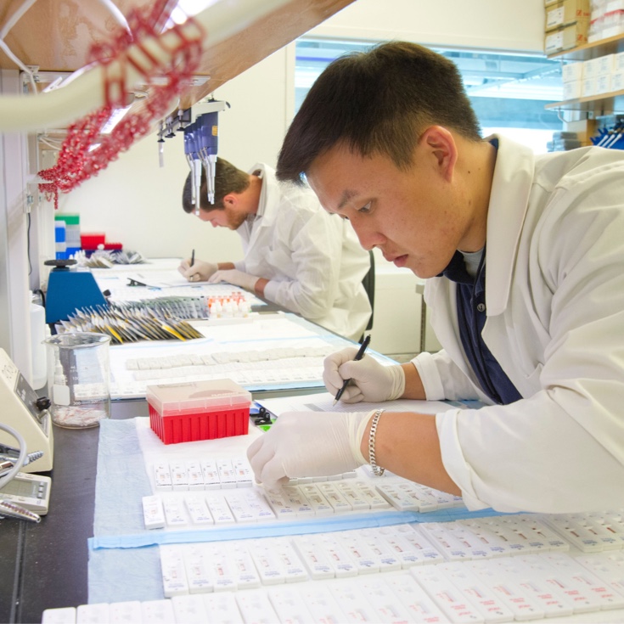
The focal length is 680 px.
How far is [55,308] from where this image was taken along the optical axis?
258cm

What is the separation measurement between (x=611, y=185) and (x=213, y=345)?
1411 millimetres

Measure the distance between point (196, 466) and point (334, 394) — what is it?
1.63ft

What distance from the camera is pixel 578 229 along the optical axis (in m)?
1.04

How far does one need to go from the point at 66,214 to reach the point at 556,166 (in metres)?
3.84

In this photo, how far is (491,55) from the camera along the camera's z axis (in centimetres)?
529

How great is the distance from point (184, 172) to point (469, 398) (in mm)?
3655

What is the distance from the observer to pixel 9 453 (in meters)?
1.12

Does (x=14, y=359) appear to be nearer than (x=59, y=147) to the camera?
Yes

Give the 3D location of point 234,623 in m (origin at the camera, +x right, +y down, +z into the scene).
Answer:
(-0.08, 0.34, 0.74)

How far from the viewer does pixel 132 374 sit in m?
1.81

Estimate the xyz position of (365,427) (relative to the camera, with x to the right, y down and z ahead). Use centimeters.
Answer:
(8, 18, 107)

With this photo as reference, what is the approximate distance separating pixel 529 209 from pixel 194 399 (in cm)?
70

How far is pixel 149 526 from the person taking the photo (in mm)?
945

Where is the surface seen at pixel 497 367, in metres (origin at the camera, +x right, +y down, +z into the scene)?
(0.39, 0.12, 1.45)

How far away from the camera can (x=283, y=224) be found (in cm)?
328

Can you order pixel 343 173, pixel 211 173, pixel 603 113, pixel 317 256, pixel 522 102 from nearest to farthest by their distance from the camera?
pixel 343 173
pixel 211 173
pixel 317 256
pixel 603 113
pixel 522 102

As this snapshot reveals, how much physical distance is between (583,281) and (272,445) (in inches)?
20.7

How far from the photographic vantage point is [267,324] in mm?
2543

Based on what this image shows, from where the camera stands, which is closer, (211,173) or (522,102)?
(211,173)

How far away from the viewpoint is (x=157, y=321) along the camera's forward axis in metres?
2.45

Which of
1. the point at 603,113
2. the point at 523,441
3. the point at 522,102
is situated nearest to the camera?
the point at 523,441

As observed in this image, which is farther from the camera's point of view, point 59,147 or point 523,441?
point 59,147
